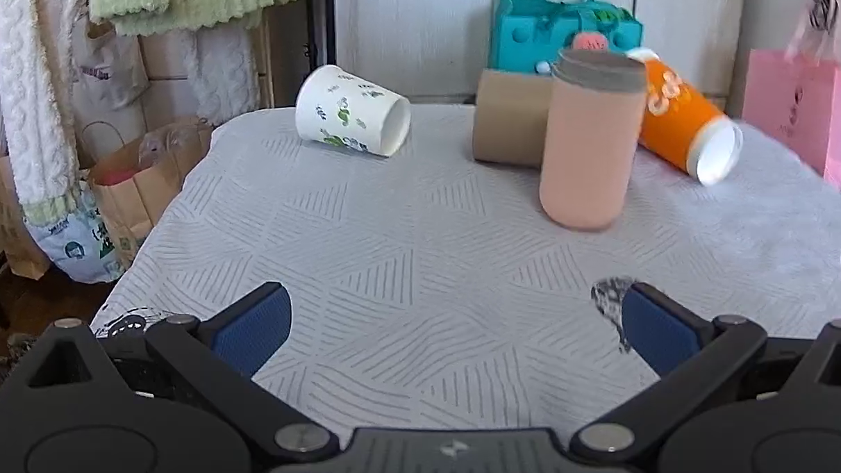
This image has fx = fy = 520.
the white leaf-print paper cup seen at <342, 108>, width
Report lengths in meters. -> 0.060 m
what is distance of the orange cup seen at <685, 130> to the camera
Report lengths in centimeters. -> 41.3 cm
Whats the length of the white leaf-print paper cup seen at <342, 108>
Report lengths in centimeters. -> 9.9 cm
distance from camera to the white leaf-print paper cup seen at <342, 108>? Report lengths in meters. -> 0.419 m
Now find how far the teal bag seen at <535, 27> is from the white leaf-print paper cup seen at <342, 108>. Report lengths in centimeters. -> 61.3 cm
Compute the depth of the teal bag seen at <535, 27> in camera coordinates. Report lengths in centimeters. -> 93.7 cm
